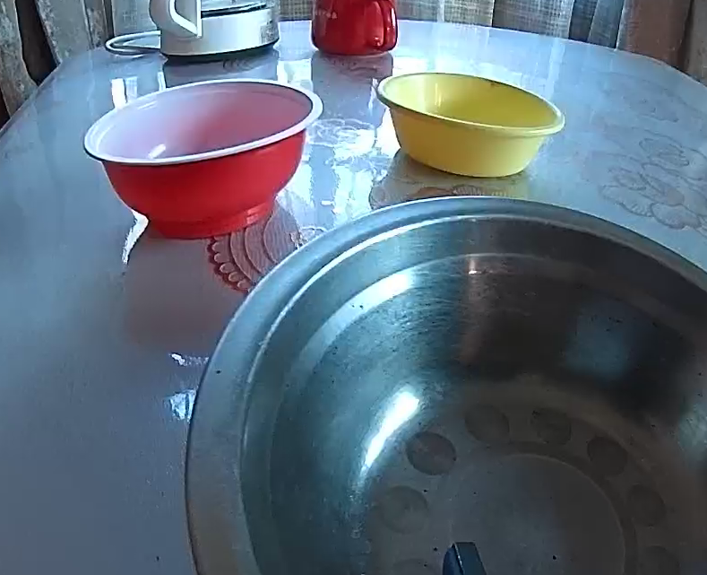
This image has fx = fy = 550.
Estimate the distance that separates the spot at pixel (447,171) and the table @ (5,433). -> Somewhere around 26.5 centimetres.
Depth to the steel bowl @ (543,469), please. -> 15.0 centimetres from the camera.
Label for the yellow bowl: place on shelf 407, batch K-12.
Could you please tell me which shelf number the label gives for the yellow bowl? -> The label says the yellow bowl should go on shelf 407.
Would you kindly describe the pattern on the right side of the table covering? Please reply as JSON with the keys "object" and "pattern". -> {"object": "table covering", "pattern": "floral"}
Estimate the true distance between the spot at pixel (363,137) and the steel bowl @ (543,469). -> It comes to 27.1 centimetres.
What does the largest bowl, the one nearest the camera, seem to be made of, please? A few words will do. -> Metal, likely stainless steel
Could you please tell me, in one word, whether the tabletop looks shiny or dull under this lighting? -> Shiny
